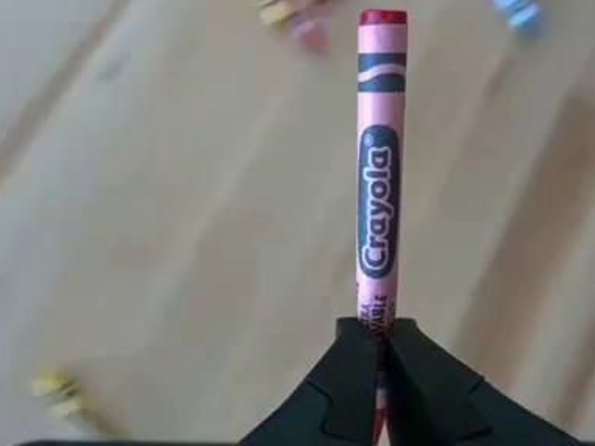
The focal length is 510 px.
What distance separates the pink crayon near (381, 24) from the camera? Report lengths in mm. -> Close to 83 mm.
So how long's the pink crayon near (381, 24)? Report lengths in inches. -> Maybe 2 in.
